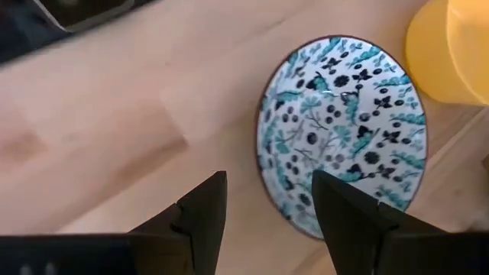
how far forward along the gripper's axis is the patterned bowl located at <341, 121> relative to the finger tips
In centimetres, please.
8.9 cm

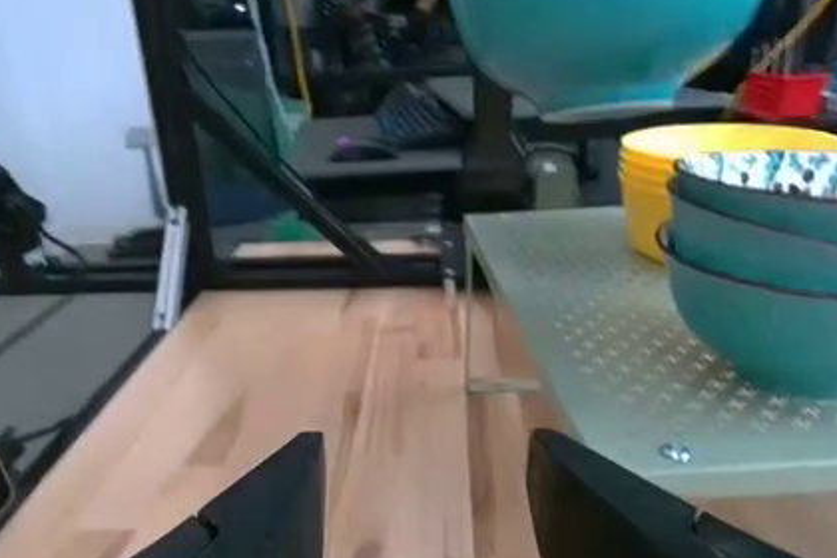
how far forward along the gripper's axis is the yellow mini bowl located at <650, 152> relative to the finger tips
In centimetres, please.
30.7 cm

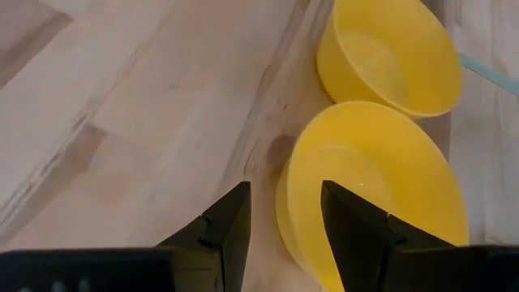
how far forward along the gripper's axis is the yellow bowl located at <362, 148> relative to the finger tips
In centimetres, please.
7.7 cm

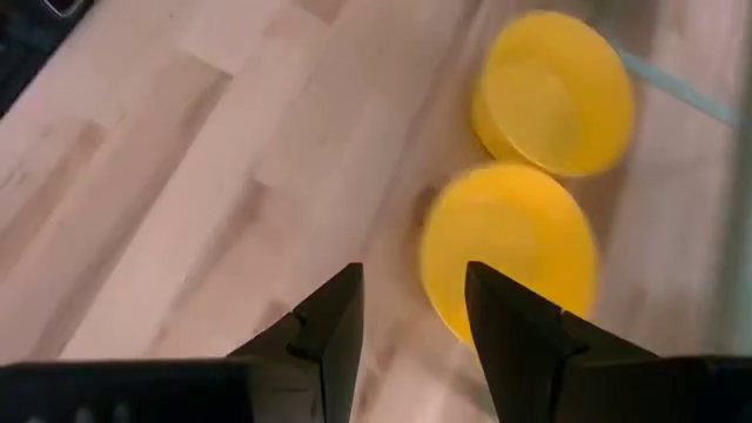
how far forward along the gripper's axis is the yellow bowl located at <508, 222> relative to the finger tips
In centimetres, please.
15.8 cm

